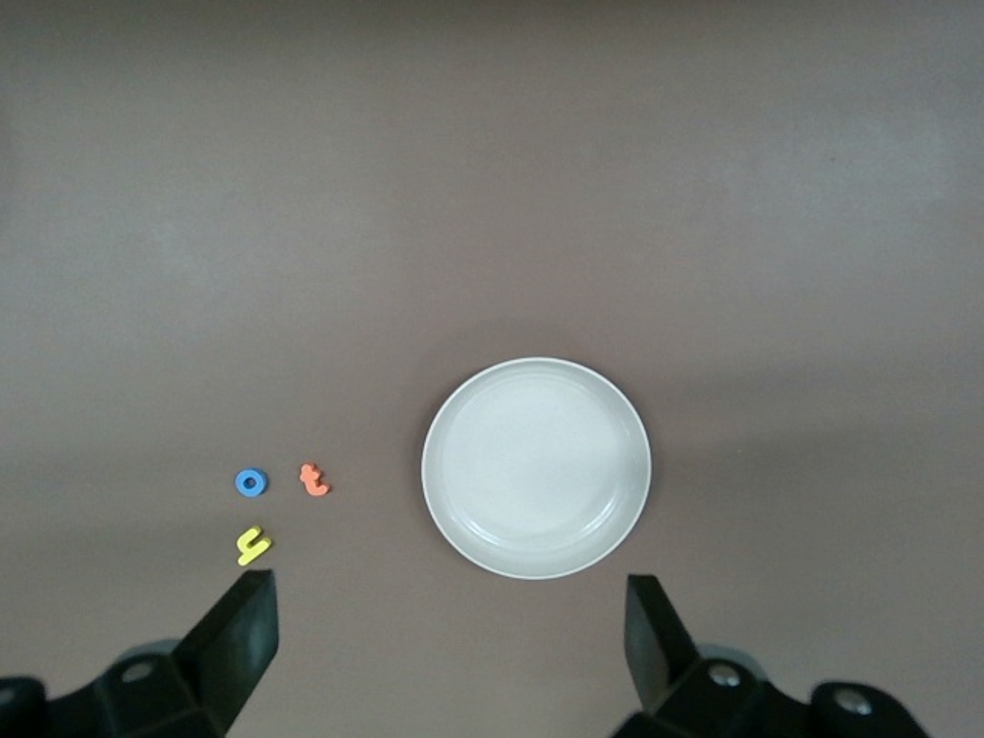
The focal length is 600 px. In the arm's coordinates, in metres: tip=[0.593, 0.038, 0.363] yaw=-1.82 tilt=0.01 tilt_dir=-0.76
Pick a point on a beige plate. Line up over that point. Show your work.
Beige plate: pixel (537, 468)
Spot straight below the gripper: (476, 397)
Gap right in the picture ~ 0.052 m
Gap up in the picture ~ -0.066 m
Picture right, in the arm's axes = (cos(yaw), sin(yaw)) = (cos(-1.82), sin(-1.82)) = (-0.247, -0.969)
Picture up, in the arm's axes = (-sin(yaw), cos(yaw)) = (0.969, -0.247)
Move = gap right * picture right + gap up * picture up = 0.052 * (-0.247, -0.969) + (-0.066) * (0.969, -0.247) = (-0.077, -0.034) m
Goal = tip + move = (0.593, 0.038) + (-0.077, -0.034) = (0.516, 0.004) m
Length of the move = sqrt((-0.077)**2 + (-0.034)**2) = 0.084 m
Lined up before the move (within 0.02 m)? 0.084 >= 0.02, so no
